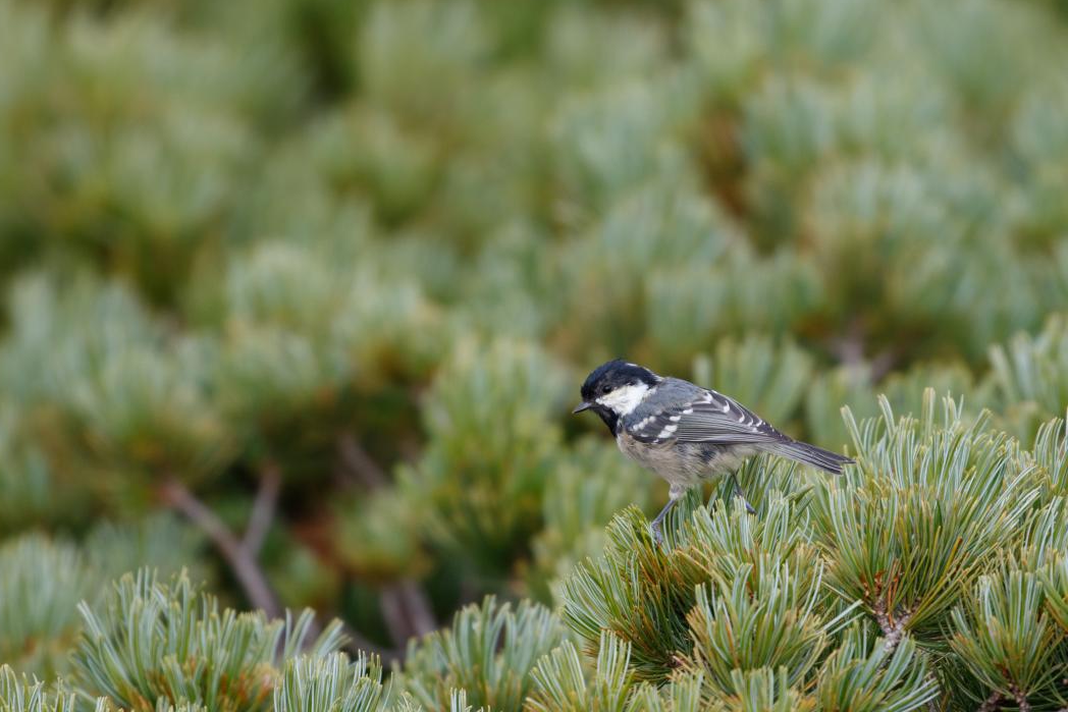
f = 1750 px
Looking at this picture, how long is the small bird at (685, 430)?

approx. 0.10m

